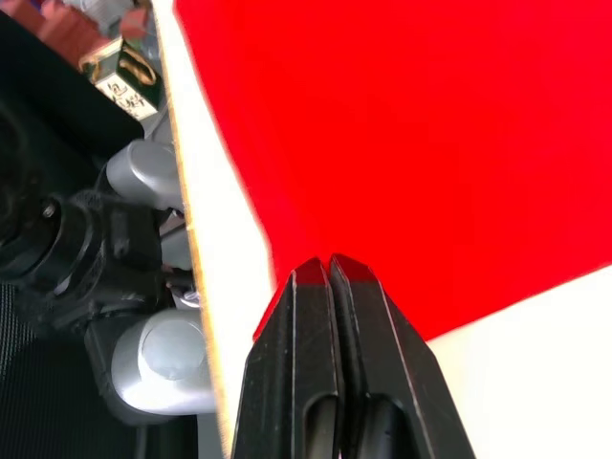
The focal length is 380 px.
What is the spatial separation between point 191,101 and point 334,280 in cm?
21.4

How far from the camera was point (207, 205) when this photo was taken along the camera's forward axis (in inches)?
8.13

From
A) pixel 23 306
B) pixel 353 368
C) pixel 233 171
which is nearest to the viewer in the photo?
pixel 353 368

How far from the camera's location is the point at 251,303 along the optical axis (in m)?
0.170

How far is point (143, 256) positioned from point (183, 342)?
0.083m

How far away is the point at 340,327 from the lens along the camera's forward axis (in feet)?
0.223

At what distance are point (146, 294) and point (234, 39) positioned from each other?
0.724ft

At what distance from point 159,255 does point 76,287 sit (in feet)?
0.249

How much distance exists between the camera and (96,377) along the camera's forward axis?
302mm

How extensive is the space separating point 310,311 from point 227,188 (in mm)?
149

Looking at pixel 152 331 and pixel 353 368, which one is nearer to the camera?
pixel 353 368

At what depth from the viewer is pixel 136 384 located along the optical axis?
293 mm

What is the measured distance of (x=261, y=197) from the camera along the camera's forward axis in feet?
0.626

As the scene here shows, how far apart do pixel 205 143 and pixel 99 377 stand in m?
0.213

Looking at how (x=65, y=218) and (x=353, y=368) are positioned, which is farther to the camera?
(x=65, y=218)

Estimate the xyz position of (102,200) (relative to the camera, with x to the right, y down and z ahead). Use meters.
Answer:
(-0.180, -0.024, 0.328)

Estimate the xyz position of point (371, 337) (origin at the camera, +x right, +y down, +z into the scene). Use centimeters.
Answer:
(1.1, 1.8, 6.3)

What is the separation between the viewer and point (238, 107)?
0.222 meters

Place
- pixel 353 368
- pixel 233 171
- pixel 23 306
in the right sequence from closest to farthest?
pixel 353 368
pixel 233 171
pixel 23 306

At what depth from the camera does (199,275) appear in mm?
190

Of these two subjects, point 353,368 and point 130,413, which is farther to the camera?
point 130,413

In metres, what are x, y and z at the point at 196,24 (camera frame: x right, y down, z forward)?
(-0.082, -0.150, 0.276)

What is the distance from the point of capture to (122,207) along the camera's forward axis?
33.8cm
